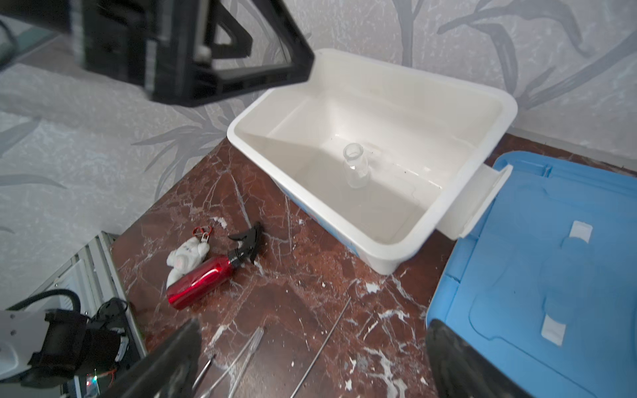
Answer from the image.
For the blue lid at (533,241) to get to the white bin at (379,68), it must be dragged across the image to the left.
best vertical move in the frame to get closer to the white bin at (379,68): up
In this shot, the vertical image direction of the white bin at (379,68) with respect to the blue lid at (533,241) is up.
